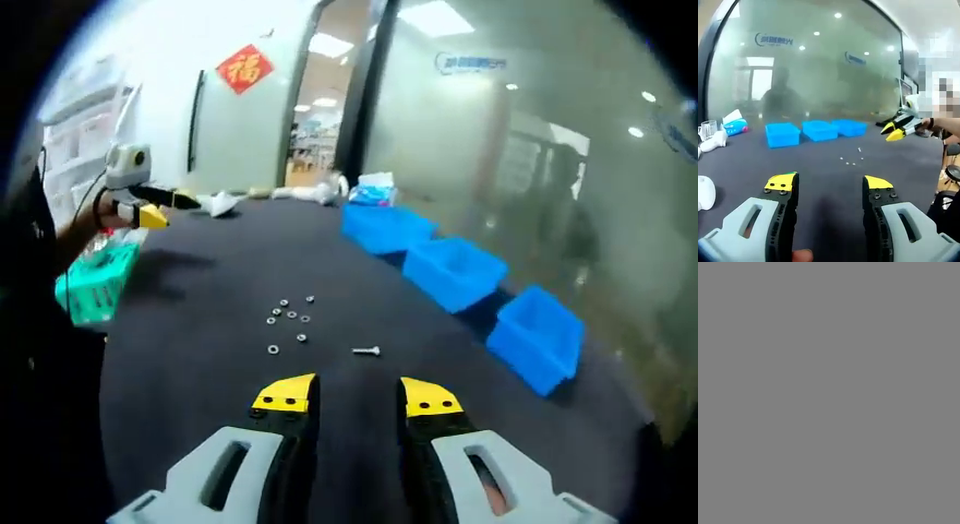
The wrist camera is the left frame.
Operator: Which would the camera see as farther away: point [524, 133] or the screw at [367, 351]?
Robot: point [524, 133]
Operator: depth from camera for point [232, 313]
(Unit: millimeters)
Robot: ~217 millimeters
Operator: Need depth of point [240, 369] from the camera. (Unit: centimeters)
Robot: ~16.4 centimeters
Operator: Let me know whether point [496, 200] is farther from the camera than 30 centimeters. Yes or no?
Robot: yes
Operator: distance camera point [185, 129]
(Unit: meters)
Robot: ~1.048 meters
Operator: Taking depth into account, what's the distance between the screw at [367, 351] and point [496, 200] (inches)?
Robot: ~18.7 inches
